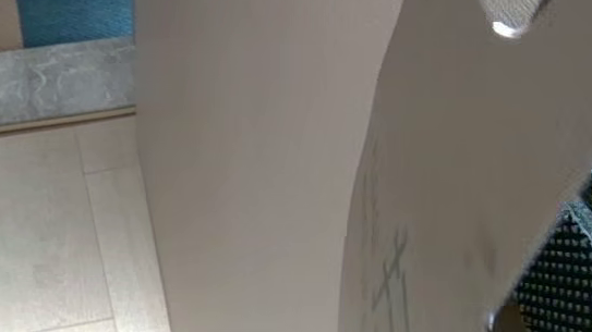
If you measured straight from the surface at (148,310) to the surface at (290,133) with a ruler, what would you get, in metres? I'd say 0.813m.
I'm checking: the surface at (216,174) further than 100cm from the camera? no
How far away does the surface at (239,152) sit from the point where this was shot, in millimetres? Roughly 517mm from the viewpoint.
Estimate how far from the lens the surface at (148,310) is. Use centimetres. The surface at (148,310) sits about 113.0cm away.
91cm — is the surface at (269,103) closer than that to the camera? yes
